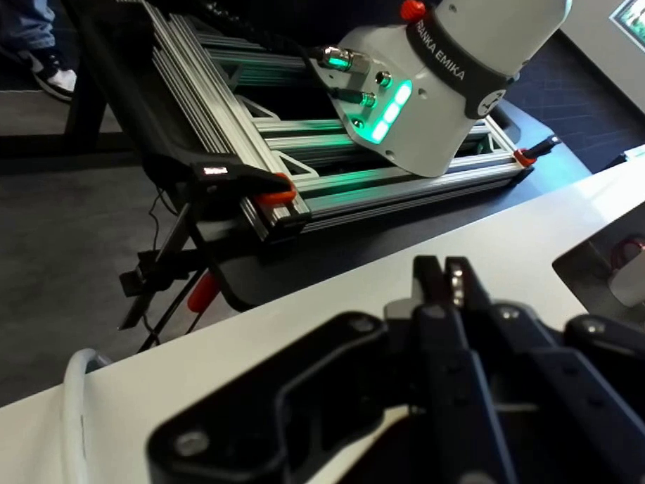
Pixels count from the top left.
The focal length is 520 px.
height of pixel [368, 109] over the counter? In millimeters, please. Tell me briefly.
Pixel [368, 109] is 29 mm above the counter.

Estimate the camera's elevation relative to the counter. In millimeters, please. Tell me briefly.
The camera is 294 mm above the counter.

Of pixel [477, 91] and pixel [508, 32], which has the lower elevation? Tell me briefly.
The one that's lower is pixel [477, 91].

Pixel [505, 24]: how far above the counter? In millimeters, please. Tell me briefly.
Measured up from the counter, pixel [505, 24] is at 176 mm.

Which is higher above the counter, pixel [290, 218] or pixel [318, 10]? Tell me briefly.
The one that's higher is pixel [318, 10].

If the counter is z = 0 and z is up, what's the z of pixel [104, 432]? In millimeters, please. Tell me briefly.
Pixel [104, 432] is 0 mm above the counter.

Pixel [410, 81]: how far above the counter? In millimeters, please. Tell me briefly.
Pixel [410, 81] is 85 mm above the counter.

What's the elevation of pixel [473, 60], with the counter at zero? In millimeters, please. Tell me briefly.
Relative to the counter, the height of pixel [473, 60] is 138 mm.

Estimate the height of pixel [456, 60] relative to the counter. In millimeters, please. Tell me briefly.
Measured up from the counter, pixel [456, 60] is at 128 mm.

